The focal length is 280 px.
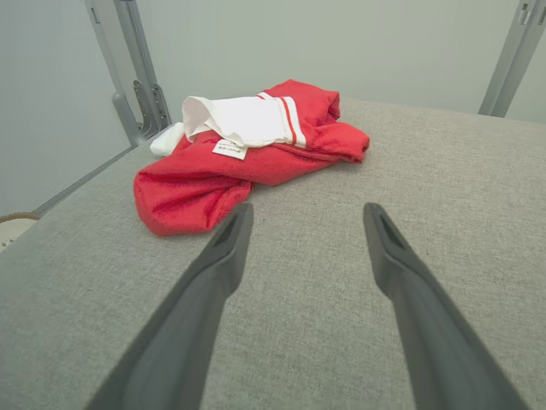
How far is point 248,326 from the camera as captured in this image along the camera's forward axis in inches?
6.96

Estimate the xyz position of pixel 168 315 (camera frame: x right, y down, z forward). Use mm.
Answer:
(-23, 25, 66)

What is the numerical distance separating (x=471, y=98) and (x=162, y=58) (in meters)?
0.880

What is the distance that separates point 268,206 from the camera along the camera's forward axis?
0.243m

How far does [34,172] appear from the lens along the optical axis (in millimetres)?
684

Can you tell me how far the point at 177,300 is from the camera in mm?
69

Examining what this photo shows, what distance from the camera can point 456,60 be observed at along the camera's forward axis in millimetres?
588

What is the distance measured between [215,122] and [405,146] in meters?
0.206

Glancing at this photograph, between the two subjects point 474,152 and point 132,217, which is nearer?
point 132,217

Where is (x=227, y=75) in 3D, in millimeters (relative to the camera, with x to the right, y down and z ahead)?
(-133, -384, 825)

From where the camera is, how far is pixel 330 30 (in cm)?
65.0

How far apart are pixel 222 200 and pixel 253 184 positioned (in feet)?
0.114

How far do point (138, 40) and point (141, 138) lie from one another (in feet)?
0.944

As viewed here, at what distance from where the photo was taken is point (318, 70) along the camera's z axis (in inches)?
28.36

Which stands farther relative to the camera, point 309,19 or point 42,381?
point 309,19

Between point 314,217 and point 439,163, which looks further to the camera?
point 439,163

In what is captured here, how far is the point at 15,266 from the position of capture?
0.232 meters

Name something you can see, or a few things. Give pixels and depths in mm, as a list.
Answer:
- small white label [229,149]: 232 mm
